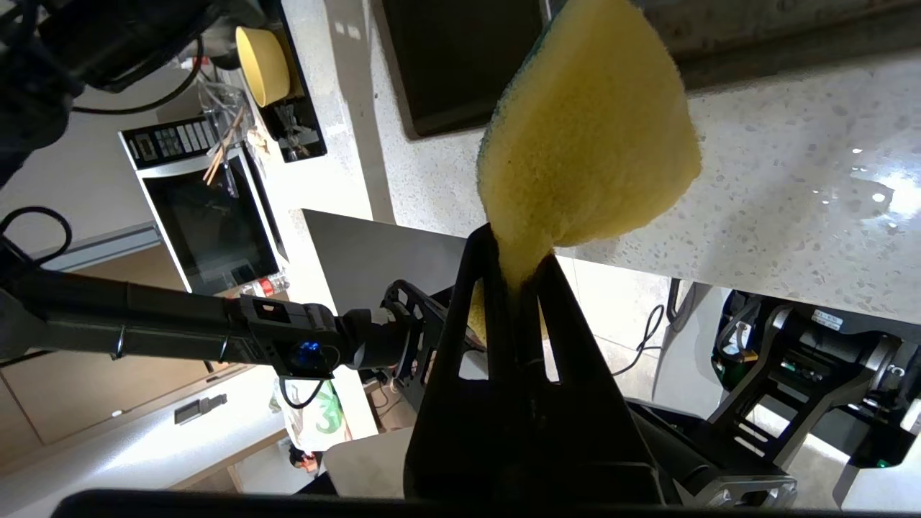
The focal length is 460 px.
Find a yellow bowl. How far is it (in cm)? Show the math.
Location: (260, 51)
Edge pixels: (253, 29), (274, 101)
Size in pixels = sqrt((274 - 253)^2 + (101 - 29)^2) = 75 px
True size ≈ 11.0 cm
Distance = focal length * true size / size in pixels = 460 * 11.0 / 75 = 67.5 cm
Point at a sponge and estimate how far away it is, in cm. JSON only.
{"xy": [590, 157], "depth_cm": 10.3}
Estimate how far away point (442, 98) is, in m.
0.500
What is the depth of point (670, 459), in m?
0.485
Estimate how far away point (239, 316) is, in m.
0.518
